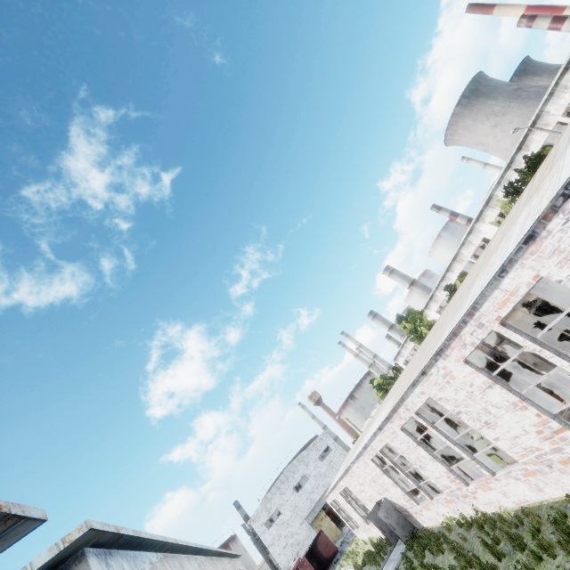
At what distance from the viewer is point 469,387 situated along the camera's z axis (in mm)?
9148

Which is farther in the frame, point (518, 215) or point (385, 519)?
point (385, 519)

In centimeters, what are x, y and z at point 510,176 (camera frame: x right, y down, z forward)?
(2592, -1242, 3272)

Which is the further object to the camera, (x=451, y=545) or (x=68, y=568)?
(x=451, y=545)

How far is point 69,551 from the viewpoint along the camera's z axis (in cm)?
537

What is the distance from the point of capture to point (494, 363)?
2053cm

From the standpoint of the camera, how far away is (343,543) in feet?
123

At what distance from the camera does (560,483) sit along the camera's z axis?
8.51 metres

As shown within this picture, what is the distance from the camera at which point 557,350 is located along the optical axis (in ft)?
22.5

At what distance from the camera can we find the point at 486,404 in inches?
355

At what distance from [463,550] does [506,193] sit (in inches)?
768

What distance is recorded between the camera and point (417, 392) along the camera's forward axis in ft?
36.4

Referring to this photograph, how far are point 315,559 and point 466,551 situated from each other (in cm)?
3493

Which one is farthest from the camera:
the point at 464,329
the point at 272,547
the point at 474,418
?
the point at 272,547

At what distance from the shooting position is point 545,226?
18.8ft

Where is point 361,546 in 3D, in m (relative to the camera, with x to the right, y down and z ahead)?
(7.18, 24.66, 26.89)

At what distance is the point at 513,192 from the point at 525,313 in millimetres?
7917

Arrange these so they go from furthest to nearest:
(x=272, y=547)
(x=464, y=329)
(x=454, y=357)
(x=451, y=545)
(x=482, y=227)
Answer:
1. (x=272, y=547)
2. (x=482, y=227)
3. (x=451, y=545)
4. (x=454, y=357)
5. (x=464, y=329)

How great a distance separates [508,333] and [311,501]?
51494 mm

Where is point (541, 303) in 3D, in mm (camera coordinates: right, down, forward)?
(14712, 1049, 16375)

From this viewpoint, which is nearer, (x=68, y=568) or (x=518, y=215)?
(x=68, y=568)

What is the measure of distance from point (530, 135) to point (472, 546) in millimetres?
36837

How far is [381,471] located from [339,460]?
38.8 meters
